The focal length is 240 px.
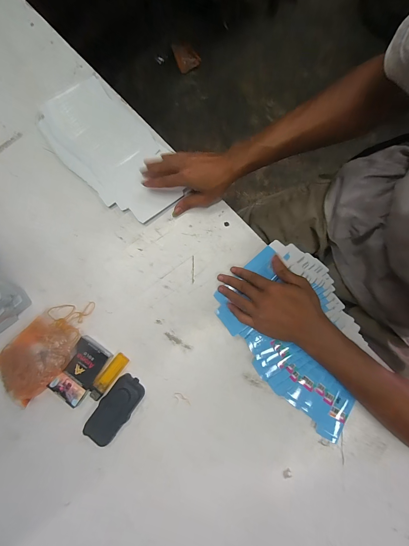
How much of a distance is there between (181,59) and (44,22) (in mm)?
921

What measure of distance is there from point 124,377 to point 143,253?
0.713 ft

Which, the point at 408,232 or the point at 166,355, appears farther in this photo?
the point at 166,355

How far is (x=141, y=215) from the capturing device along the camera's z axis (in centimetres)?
45.4

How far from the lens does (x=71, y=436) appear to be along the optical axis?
393 millimetres

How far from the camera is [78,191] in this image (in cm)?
46.6

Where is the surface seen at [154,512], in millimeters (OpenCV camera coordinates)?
(-76, 363, 366)

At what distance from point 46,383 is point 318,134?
1.888ft

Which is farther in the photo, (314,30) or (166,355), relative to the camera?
(314,30)

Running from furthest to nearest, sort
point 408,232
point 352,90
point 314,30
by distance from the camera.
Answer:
point 314,30
point 352,90
point 408,232

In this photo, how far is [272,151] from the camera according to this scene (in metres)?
0.370

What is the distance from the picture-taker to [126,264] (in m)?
0.442

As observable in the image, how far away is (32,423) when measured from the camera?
0.397m

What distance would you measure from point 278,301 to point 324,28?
5.995 ft

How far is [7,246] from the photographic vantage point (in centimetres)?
45.9

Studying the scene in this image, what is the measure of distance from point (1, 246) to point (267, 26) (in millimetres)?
1672

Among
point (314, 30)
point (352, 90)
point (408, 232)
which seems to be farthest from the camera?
point (314, 30)

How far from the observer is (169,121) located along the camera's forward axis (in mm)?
1256

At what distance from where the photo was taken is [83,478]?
38.1 centimetres

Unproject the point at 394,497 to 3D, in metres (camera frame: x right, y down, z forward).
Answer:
(0.282, 0.333, 0.359)

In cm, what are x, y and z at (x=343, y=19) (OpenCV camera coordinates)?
(77.0, -140.3, 133.7)

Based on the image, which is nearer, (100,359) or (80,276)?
(100,359)

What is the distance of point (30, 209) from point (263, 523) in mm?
669
